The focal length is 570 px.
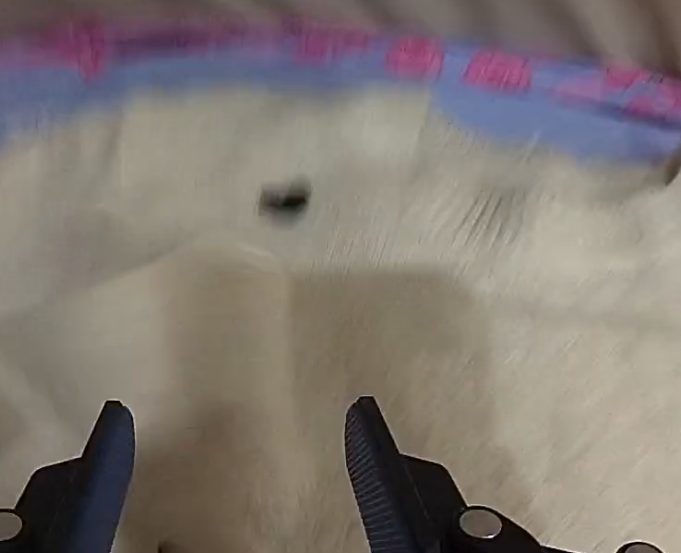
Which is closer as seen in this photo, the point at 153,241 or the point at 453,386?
the point at 453,386

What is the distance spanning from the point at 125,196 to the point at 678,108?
0.942ft

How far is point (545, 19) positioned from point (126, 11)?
0.828ft

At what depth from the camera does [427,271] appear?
0.704 ft

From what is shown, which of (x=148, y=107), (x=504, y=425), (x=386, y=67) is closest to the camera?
(x=504, y=425)

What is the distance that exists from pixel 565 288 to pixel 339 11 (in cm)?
19.0

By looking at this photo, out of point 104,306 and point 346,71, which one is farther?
point 346,71

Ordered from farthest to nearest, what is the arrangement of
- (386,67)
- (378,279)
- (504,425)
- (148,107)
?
(386,67)
(148,107)
(378,279)
(504,425)

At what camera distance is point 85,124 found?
261 millimetres

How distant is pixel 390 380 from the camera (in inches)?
7.68

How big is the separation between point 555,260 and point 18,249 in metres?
0.230

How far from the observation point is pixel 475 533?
77 mm

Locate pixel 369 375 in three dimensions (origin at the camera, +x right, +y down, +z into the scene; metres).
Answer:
(0.010, 0.034, 0.196)

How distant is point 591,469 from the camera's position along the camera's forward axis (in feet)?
0.568

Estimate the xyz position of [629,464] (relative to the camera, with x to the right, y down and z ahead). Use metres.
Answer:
(0.102, 0.063, 0.172)

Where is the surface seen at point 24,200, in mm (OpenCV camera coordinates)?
(-149, -37, 242)

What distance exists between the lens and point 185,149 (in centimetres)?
24.8

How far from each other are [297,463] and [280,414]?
0.061 ft

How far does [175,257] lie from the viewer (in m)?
0.225

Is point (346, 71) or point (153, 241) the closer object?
point (153, 241)

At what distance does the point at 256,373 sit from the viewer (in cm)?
20.0

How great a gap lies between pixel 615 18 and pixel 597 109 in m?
0.053

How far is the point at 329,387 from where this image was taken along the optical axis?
0.196 meters
